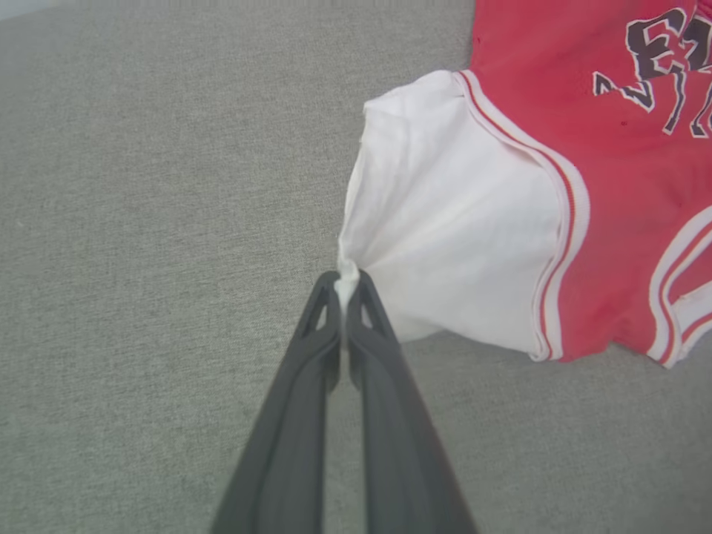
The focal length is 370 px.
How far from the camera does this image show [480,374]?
182mm

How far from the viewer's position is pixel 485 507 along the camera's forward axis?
0.548ft

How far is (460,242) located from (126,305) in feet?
0.56

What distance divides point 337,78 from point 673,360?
0.26 metres

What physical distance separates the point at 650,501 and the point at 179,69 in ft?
1.26

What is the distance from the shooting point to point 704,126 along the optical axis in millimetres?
230

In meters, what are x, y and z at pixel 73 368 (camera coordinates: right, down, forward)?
(-0.143, 0.052, 0.180)

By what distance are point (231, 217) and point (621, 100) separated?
267 mm

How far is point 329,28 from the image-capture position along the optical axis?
273 mm

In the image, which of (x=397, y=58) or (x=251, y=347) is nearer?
(x=251, y=347)

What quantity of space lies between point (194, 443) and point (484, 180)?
17.8 cm

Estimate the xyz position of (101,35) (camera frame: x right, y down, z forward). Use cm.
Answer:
(-21.1, -19.2, 28.5)

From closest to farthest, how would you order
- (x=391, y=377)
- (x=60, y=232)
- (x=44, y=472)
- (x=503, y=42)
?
(x=391, y=377) → (x=44, y=472) → (x=60, y=232) → (x=503, y=42)

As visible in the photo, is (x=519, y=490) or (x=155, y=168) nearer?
(x=519, y=490)

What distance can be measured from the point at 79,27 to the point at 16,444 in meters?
0.33

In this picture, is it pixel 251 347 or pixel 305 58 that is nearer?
pixel 251 347

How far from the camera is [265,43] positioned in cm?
26.7

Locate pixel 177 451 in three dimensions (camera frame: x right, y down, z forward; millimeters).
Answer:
(-84, 87, 170)

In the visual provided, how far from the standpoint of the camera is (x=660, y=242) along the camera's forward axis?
19.3cm

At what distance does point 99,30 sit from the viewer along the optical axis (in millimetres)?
289

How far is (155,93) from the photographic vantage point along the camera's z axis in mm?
248

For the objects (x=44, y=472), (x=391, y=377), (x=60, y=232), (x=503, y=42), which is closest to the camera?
(x=391, y=377)

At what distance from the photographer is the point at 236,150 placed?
0.22 m
